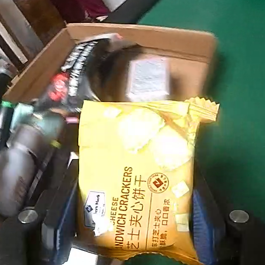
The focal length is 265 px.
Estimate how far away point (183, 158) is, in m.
0.10
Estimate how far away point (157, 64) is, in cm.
23.4
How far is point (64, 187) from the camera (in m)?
0.09
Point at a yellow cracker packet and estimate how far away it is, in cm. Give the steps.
Location: (141, 175)
Opposite edges: (79, 171), (193, 182)
Span in the image = √((193 - 79)² + (182 - 171)²) = 115 px
Physical span ≈ 4.3 cm
Distance = focal length · physical span / span in the image = 265 · 4.3 / 115 = 9.9 cm
